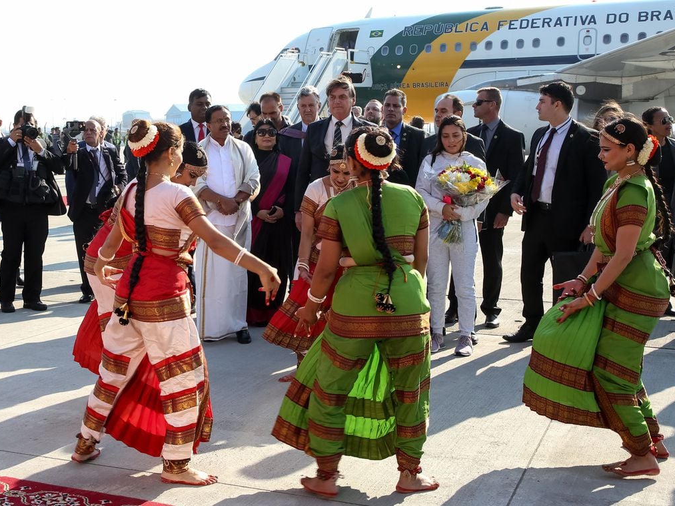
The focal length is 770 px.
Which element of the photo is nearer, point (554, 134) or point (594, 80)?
point (554, 134)

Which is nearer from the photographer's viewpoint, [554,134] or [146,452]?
[146,452]

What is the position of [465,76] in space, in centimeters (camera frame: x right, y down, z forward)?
(348, -481, 2098)

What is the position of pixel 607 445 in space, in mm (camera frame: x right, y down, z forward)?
(1386, 987, 3968)

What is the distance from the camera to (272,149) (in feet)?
22.0

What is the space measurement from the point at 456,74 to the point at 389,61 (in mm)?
1971

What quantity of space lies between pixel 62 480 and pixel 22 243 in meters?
4.62

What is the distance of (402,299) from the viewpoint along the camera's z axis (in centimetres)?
323

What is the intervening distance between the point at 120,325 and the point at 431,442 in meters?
1.71

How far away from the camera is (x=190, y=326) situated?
3499mm

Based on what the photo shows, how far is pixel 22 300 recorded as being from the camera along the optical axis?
7.74 m

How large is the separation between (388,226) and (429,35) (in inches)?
749

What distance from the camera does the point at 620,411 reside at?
3473 mm

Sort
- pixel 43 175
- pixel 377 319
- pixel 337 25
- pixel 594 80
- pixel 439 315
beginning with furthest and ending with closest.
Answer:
pixel 337 25, pixel 594 80, pixel 43 175, pixel 439 315, pixel 377 319

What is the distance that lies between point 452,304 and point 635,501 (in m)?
3.57

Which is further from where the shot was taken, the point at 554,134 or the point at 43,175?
the point at 43,175

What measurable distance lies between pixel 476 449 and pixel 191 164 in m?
2.43

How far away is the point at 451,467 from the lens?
12.2ft

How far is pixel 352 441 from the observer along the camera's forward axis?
3.46 m

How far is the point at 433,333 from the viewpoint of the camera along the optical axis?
19.4ft

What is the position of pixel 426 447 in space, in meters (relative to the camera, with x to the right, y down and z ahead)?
(0.46, 1.00, 3.97)

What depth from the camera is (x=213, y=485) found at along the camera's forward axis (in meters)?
3.53

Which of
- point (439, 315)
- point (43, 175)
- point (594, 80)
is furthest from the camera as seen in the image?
point (594, 80)
